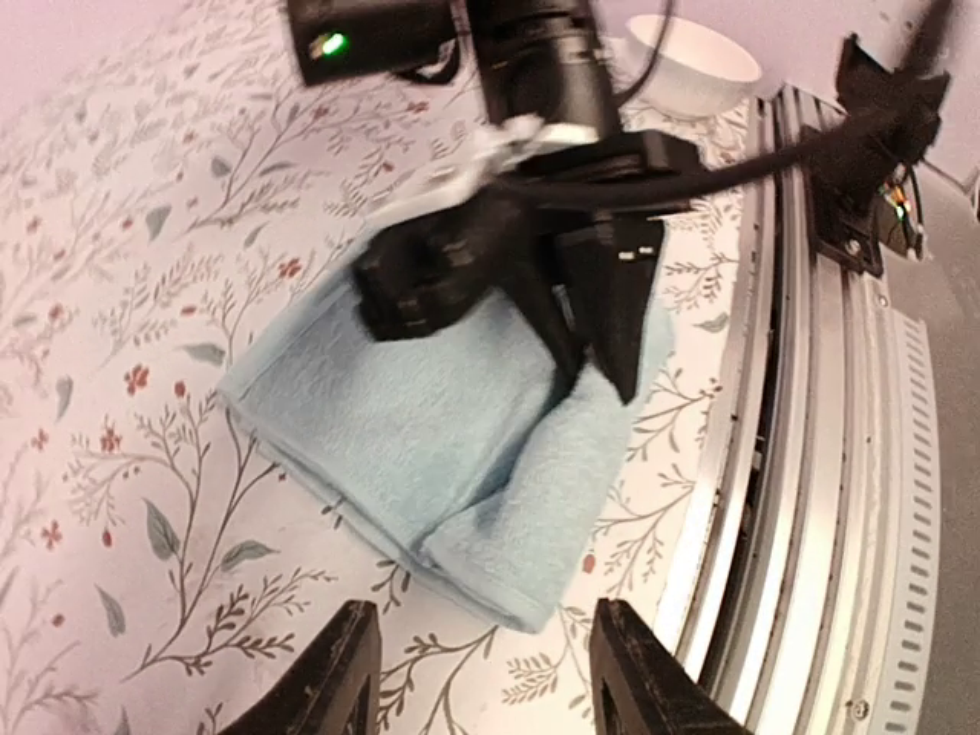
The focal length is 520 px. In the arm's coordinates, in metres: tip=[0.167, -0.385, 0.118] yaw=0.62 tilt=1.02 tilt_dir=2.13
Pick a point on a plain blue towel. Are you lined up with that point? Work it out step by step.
Plain blue towel: pixel (475, 481)
Spot straight below the gripper: (462, 641)
Error right in the picture ~ 0.004 m
Error up in the picture ~ 0.065 m
Picture right, in the arm's axes = (cos(yaw), sin(yaw)) = (cos(0.62), sin(0.62)) = (0.814, 0.581)
Picture up, in the arm's axes = (-sin(yaw), cos(yaw)) = (-0.581, 0.814)
Move = error right * picture right + error up * picture up = 0.004 * (0.814, 0.581) + 0.065 * (-0.581, 0.814) = (-0.035, 0.055) m
Target = tip + move = (0.167, -0.385) + (-0.035, 0.055) = (0.132, -0.330) m
Distance to move = sqrt((-0.035)**2 + 0.055**2) = 0.065 m
Lined up (within 0.02 m)? 0.065 >= 0.02, so no
